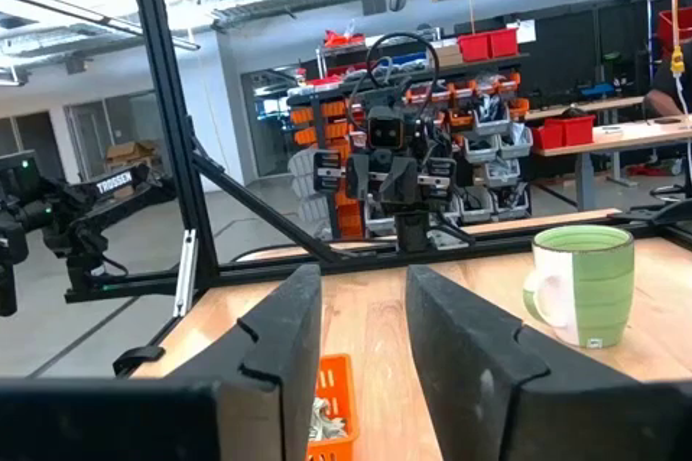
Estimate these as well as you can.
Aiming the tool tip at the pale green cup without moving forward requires 9 inches right and 7 inches down.
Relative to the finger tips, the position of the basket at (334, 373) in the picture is lower.
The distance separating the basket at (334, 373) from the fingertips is 13 inches.
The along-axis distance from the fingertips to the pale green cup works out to 11 inches.
